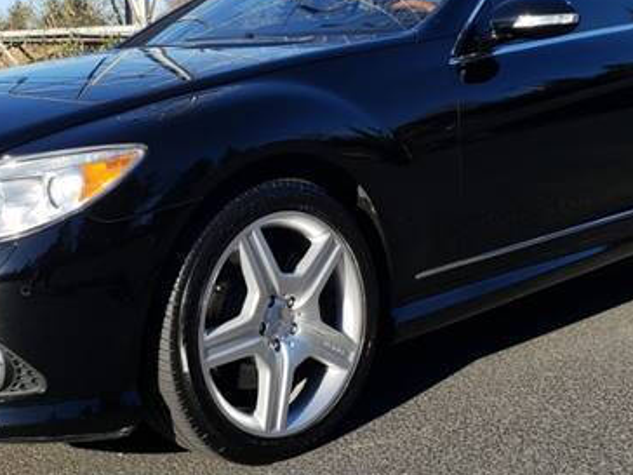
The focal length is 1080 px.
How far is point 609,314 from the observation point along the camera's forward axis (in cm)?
428

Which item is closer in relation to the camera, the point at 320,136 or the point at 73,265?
the point at 73,265

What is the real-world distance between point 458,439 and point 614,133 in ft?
4.58

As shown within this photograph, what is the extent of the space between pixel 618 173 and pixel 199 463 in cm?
188

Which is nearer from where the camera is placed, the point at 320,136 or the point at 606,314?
the point at 320,136

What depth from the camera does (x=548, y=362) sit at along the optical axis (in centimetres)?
366

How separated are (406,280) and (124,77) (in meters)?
1.01

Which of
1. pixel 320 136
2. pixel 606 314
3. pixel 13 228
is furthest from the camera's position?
pixel 606 314

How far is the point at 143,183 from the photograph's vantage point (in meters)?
2.55

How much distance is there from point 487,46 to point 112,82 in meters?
1.21

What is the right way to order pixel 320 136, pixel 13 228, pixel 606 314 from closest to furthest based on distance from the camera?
pixel 13 228 < pixel 320 136 < pixel 606 314

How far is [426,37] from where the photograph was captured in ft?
10.9

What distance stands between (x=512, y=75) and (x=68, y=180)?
1.60 metres

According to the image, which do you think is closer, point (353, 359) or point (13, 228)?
point (13, 228)

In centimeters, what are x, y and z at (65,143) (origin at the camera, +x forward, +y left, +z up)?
(255, 60, 22)

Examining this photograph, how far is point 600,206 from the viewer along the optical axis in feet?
12.6

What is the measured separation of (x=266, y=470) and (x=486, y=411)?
2.40 feet

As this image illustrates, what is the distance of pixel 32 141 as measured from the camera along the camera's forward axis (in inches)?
100

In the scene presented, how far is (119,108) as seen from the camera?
2704mm

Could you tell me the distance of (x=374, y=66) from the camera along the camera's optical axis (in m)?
3.16

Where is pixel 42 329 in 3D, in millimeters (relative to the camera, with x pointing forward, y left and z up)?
(2449, 621, -209)

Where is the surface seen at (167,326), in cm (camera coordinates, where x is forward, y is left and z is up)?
(261, 36, -21)

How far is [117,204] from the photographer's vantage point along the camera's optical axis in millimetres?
2507
